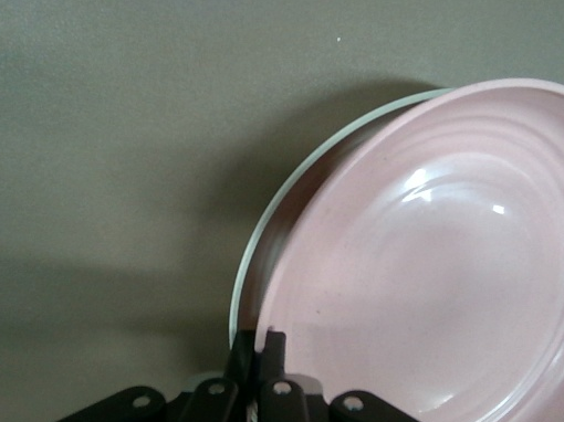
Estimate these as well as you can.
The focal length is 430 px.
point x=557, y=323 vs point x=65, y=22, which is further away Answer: Between point x=65, y=22 and point x=557, y=323, the one that lies farther from the camera is point x=557, y=323.
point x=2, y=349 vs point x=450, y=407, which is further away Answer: Between point x=450, y=407 and point x=2, y=349, the one that lies farther from the camera is point x=450, y=407.
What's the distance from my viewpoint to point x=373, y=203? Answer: From where the picture was taken, point x=373, y=203 is about 6.8 in away.
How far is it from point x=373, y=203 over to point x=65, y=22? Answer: Taking depth into account, point x=373, y=203 and point x=65, y=22 are 5.2 in apart.
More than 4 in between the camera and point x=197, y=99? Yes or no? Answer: Yes
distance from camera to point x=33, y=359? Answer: Point x=33, y=359 lies at roughly 6.9 in from the camera.
